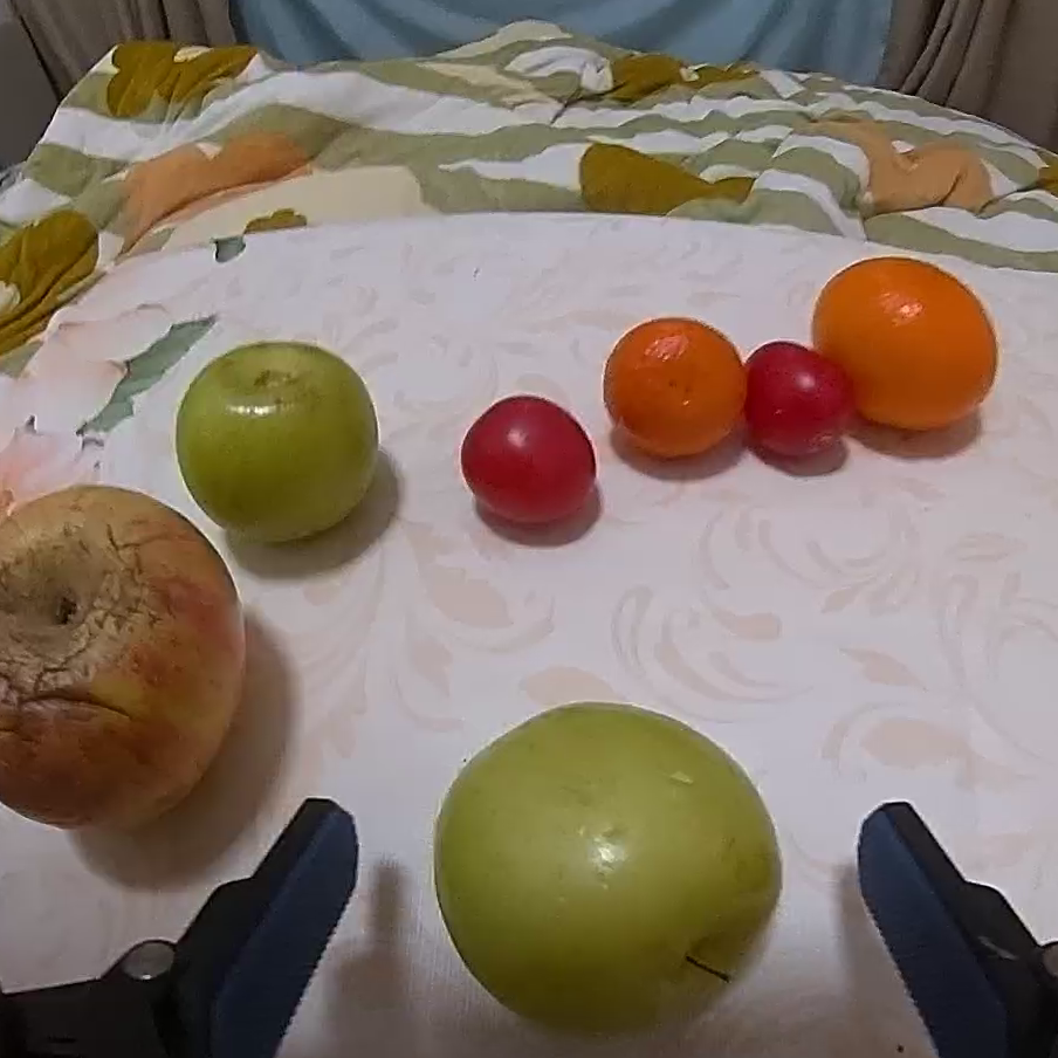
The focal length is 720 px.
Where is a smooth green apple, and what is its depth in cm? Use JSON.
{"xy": [604, 854], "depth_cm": 9.3}
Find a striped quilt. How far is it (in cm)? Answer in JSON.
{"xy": [176, 146], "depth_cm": 63.6}
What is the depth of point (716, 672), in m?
0.159
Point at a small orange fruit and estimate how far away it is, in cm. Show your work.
Pixel: (675, 373)
Endpoints: (604, 387), (744, 387)
Span in the image = 744 - 604 = 140 px
Actual span ~ 3.6 cm
Depth = focal length * actual span / span in the image = 720 * 3.6 / 140 = 18.5 cm
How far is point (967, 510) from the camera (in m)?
0.185
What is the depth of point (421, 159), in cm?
66.0
